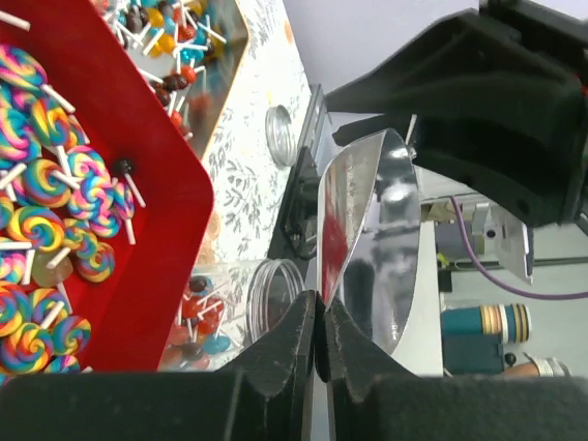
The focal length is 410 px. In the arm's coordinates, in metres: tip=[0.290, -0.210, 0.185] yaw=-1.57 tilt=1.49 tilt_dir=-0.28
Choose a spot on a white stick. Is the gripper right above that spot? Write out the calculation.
White stick: at (19, 25)
Where the gripper would land: (319, 301)
Offset right in the image ≈ -0.052 m
Offset up in the image ≈ 0.132 m
Image right, in the arm's axes = (cos(yaw), sin(yaw)) = (cos(-1.57), sin(-1.57)) = (0.001, -1.000)
Image up, in the arm's axes = (-sin(yaw), cos(yaw)) = (1.000, 0.001)
Move = offset right · image right + offset up · image up = -0.052 · (0.001, -1.000) + 0.132 · (1.000, 0.001) = (0.132, 0.052) m
Target = tip + move = (0.290, -0.210) + (0.132, 0.052) = (0.422, -0.158) m
Length of the move = √(0.132² + 0.052²) = 0.142 m
Lined up (within 0.02 m)? 0.142 ≥ 0.02, so no
